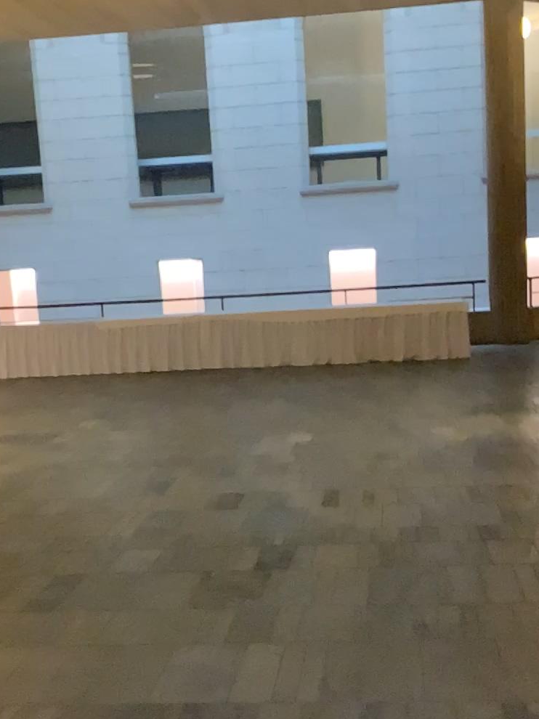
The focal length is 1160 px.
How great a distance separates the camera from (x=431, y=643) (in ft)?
14.2

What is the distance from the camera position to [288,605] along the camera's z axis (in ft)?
16.0

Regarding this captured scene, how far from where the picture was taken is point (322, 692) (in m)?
3.90

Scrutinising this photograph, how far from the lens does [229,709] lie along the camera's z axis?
3795 millimetres
